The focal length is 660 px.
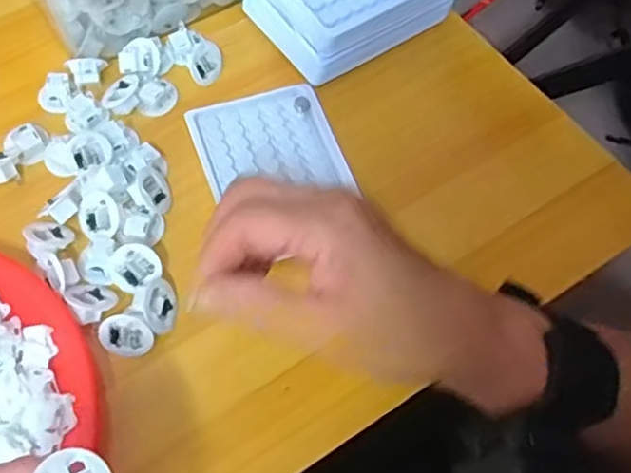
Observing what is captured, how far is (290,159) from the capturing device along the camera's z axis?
0.469m

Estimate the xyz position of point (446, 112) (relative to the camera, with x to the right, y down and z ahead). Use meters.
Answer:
(0.099, -0.100, 0.550)

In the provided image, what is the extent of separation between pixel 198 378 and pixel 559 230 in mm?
303

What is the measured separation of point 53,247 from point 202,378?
0.127 m

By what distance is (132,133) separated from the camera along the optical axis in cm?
45.3

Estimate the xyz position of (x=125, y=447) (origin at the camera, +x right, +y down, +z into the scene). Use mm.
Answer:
(-109, 120, 371)

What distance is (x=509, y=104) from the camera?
0.532 m

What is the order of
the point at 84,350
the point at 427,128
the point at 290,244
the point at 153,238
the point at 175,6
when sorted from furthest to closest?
the point at 427,128 → the point at 175,6 → the point at 153,238 → the point at 84,350 → the point at 290,244

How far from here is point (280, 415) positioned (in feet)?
1.321

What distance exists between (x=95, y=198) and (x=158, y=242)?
0.167 ft

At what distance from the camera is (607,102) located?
1.167 metres

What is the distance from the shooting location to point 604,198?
0.521 m

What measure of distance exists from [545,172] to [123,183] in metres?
0.315

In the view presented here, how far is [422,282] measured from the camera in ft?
0.933

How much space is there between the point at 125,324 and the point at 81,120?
0.535 feet

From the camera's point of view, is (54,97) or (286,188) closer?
(286,188)

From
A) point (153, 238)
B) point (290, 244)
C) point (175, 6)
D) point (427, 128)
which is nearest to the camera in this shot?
point (290, 244)

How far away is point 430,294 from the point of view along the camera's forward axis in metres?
0.286

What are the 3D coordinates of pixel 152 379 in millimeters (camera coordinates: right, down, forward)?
(-100, 87, 395)

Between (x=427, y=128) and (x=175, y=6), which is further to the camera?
(x=427, y=128)

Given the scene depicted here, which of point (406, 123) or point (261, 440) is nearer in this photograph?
point (261, 440)

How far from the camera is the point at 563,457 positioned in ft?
1.042

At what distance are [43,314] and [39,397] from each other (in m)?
0.048
